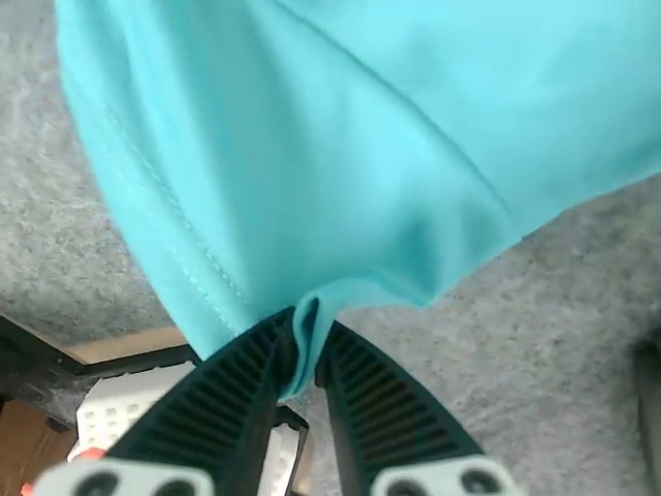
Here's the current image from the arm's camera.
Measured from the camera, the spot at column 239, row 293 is 16 cm away.
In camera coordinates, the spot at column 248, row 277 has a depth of 16 cm.
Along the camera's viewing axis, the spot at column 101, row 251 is 18 cm out.
